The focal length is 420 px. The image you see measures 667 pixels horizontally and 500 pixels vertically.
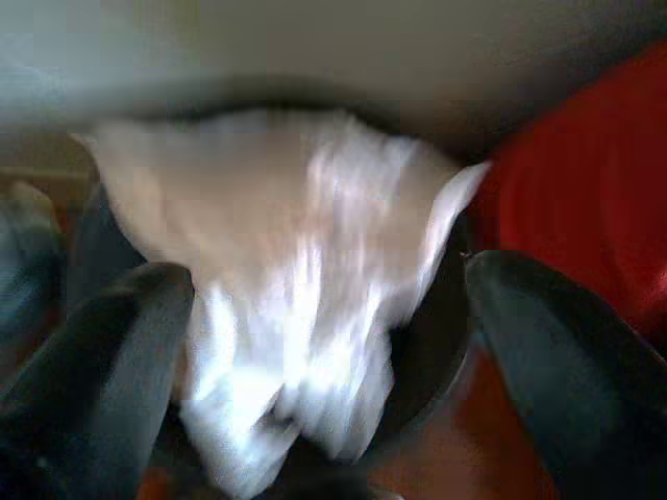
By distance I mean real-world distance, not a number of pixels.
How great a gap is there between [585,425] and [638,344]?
0.016 metres

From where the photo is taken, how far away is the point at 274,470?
0.271 metres

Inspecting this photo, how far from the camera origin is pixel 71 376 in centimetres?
6.2

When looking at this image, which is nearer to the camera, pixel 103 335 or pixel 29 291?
pixel 103 335

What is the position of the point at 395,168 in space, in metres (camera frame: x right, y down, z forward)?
(0.048, -0.059, 0.306)

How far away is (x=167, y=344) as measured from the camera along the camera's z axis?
0.083 meters

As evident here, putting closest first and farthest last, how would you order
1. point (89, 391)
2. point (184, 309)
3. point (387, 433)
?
point (89, 391), point (184, 309), point (387, 433)

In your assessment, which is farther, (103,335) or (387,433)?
(387,433)

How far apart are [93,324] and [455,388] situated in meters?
0.242

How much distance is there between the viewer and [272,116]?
31.2 cm

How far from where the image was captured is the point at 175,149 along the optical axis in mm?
307

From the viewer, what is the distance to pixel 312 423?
276 mm

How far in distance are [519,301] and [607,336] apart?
1.8 centimetres

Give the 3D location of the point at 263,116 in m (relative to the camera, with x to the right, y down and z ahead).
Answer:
(-0.050, -0.099, 0.311)

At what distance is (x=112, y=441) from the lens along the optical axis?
66 mm

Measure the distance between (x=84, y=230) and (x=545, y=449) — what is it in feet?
1.041

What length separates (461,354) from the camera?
0.883 feet

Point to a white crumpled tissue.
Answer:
(302,302)
